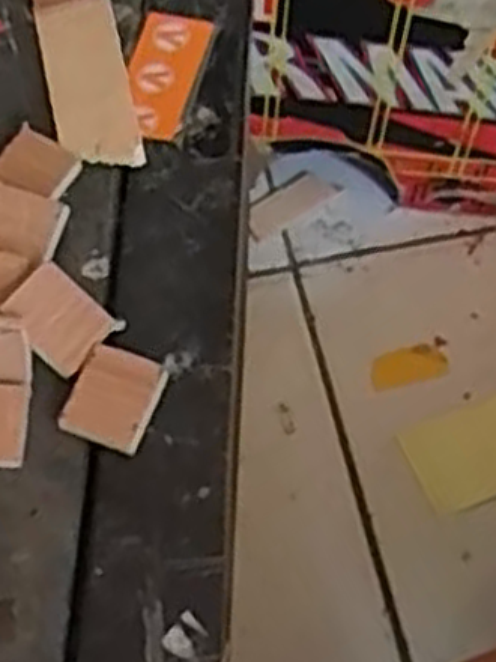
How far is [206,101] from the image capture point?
12.51 inches

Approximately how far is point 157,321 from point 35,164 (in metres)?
0.056

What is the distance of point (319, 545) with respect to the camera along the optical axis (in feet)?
1.568

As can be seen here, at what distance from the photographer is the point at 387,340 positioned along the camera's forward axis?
0.519 m

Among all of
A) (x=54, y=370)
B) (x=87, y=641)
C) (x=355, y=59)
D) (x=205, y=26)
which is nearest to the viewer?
(x=87, y=641)

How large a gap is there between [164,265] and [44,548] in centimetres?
8.2

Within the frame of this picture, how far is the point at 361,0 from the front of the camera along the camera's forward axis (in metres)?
0.437

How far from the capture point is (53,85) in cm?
31.5

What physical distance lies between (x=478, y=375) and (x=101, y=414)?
28.1 centimetres

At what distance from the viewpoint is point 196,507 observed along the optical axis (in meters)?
0.266

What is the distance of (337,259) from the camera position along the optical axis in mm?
540

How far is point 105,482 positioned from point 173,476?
16 mm

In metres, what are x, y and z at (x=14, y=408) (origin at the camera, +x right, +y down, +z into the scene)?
(-0.057, 0.019, 0.270)

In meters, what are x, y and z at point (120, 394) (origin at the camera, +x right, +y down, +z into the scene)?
(-0.031, 0.016, 0.272)

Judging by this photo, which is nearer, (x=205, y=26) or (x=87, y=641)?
(x=87, y=641)

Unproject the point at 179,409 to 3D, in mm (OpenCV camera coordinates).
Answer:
(-17, 20, 279)

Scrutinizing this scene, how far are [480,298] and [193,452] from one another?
0.948ft

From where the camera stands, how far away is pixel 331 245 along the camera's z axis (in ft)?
1.783

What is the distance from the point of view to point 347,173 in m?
0.557

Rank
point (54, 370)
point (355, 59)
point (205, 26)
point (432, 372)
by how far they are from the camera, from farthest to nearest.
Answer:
point (432, 372), point (355, 59), point (205, 26), point (54, 370)

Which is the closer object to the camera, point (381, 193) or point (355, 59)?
point (355, 59)

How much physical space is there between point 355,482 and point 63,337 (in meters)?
0.242

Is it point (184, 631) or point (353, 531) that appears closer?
point (184, 631)
